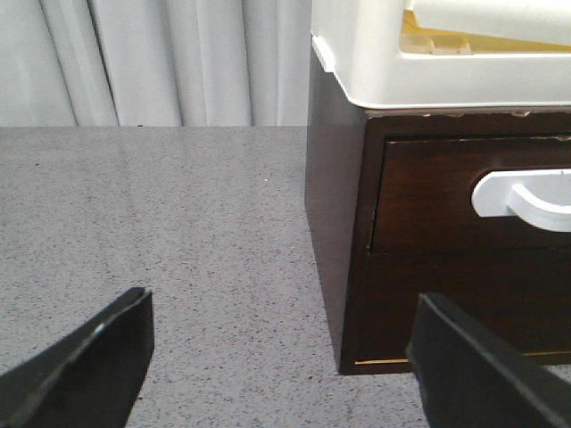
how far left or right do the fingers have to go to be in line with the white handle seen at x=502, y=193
13.1 cm right.
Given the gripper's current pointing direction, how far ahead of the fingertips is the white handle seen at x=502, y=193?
14.7 cm.
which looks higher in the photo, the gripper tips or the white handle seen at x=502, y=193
The white handle seen at x=502, y=193.
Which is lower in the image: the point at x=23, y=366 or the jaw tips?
The point at x=23, y=366.
